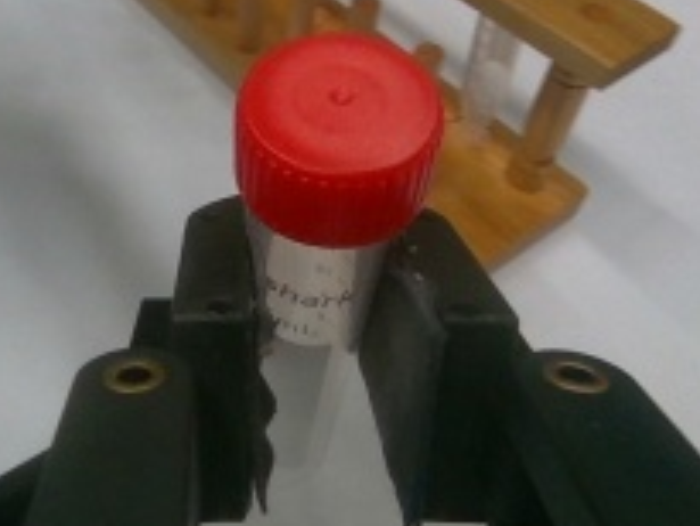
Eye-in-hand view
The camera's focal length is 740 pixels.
Along the optical axis, the surface at (46, 52) is offset behind the cap seen at (339, 134) by 0.25 m.
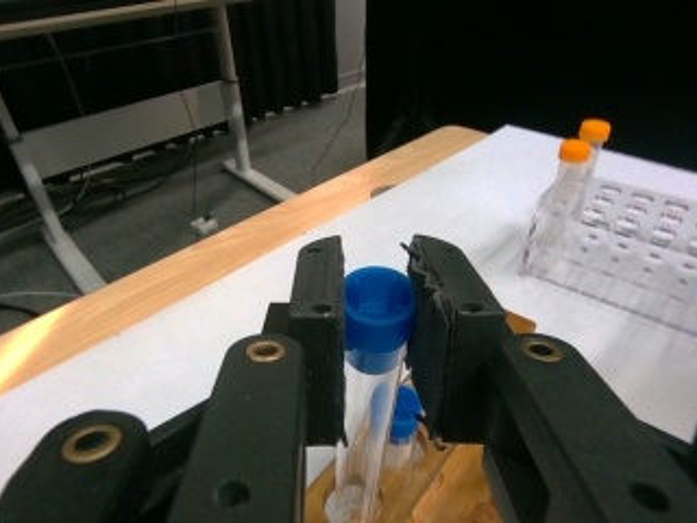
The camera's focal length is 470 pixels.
Along the optical axis, the surface at (225, 245) is offset behind the surface at (77, 332) by 0.11 m.
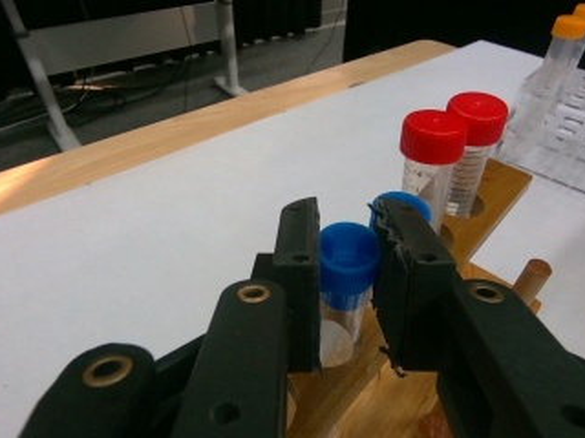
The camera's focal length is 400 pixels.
Along the optical axis, the blue-capped tube seen at (346, 274) is offset behind the surface at (139, 389) by 0.04 m.
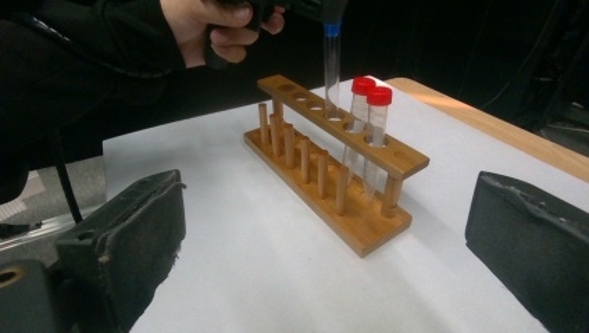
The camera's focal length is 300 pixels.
Along the optical axis, the surface at (436, 185) is offset behind the tube seen at (331, 63) by 0.07 m.
